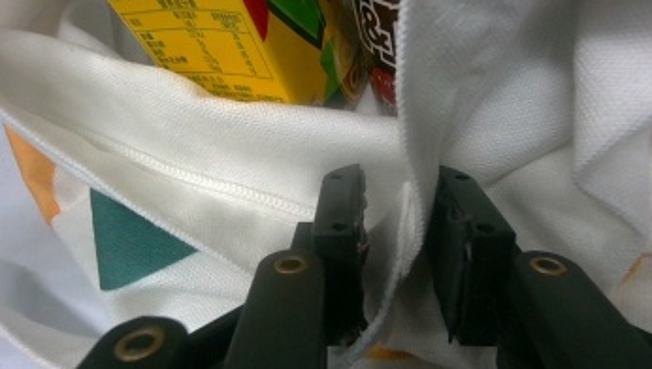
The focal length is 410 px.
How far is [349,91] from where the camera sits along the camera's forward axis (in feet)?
0.444

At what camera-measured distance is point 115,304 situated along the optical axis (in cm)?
11.3

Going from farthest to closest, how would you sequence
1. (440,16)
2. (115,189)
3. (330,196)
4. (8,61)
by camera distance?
(8,61)
(115,189)
(330,196)
(440,16)

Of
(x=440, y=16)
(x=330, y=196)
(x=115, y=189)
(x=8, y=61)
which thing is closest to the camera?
(x=440, y=16)

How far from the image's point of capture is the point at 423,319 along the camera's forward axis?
8.8 centimetres

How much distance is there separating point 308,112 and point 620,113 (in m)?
0.069

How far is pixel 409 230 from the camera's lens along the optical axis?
84 millimetres

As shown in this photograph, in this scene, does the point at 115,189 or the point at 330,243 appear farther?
the point at 115,189

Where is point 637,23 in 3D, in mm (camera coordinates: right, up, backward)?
(62, 32, -77)

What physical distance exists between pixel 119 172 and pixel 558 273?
10.7 cm

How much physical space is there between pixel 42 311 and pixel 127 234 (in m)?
0.047

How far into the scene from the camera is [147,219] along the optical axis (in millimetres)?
112

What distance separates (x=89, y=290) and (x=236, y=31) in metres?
0.098

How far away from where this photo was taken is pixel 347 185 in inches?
3.38

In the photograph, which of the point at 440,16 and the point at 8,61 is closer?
the point at 440,16

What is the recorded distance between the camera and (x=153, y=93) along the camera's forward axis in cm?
11.3

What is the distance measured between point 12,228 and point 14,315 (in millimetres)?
75

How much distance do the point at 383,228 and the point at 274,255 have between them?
0.027m

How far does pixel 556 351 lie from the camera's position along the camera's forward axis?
0.050 m

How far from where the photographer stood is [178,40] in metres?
0.106

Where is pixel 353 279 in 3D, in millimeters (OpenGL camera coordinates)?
(5, -17, -74)

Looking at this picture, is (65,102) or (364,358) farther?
(65,102)

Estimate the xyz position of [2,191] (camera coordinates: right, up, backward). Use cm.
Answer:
(-13.4, -0.3, -17.9)
